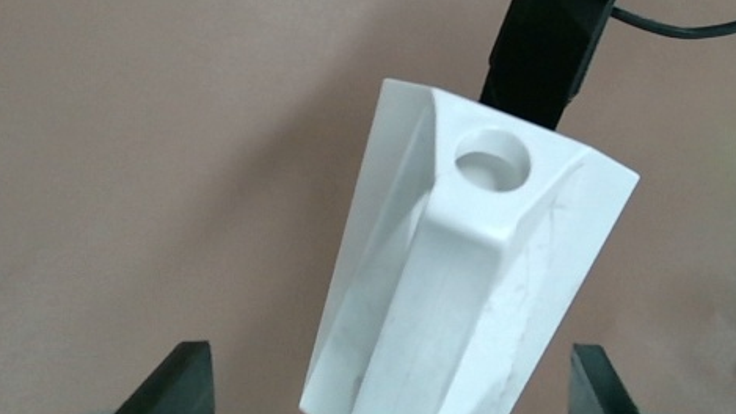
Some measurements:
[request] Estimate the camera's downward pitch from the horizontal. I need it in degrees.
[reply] approximately 76 deg
